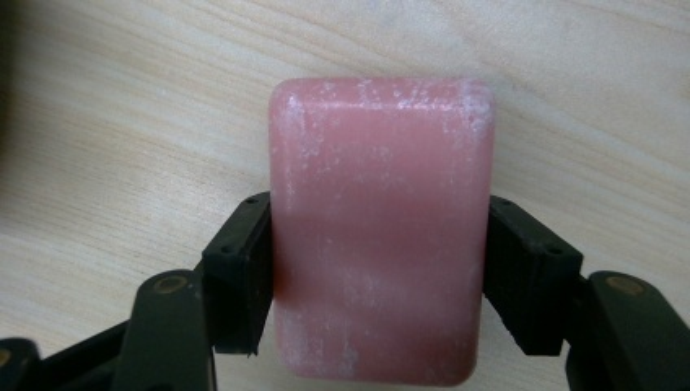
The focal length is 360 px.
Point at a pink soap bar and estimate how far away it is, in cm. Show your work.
Location: (381, 142)
Opposite edges: (274, 232), (485, 232)
Span in pixels = 485 - 274 = 211 px
Real span ≈ 4.8 cm
Depth = focal length × real span / span in pixels = 360 × 4.8 / 211 = 8.2 cm
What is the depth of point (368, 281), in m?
0.081
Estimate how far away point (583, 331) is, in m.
0.066
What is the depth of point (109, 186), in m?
0.120
